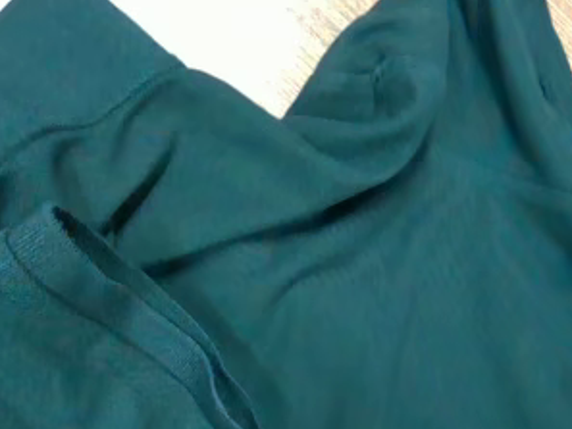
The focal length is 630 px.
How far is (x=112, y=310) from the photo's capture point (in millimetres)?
196

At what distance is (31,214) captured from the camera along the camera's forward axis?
18.6 centimetres

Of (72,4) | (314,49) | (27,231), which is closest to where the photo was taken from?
(27,231)

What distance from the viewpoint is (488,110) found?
1.000 ft

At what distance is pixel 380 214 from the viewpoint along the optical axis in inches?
10.77

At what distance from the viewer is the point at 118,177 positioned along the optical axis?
9.01 inches

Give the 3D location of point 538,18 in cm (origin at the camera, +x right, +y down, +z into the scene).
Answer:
(13.0, -10.1, 32.8)

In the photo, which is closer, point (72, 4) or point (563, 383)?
point (72, 4)

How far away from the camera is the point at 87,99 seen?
233 millimetres

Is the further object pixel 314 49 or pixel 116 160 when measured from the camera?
pixel 314 49

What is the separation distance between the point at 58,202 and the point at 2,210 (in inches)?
0.69

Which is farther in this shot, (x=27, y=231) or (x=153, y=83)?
(x=153, y=83)

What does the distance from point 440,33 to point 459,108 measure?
0.040 m

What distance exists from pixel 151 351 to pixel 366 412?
0.316 feet

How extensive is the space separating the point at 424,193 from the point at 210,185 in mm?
102

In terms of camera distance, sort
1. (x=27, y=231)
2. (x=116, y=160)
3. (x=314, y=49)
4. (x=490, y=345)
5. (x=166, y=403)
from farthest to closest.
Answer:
(x=314, y=49)
(x=490, y=345)
(x=116, y=160)
(x=166, y=403)
(x=27, y=231)

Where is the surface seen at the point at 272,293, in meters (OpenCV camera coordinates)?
(-0.005, 0.032, 0.247)

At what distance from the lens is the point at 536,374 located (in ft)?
0.913

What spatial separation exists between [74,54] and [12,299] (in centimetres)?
10.3

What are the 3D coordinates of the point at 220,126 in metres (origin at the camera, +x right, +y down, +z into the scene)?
(-0.025, -0.034, 0.245)

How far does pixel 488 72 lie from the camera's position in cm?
30.6

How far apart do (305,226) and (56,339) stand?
0.356 ft

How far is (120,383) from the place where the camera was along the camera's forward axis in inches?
7.86
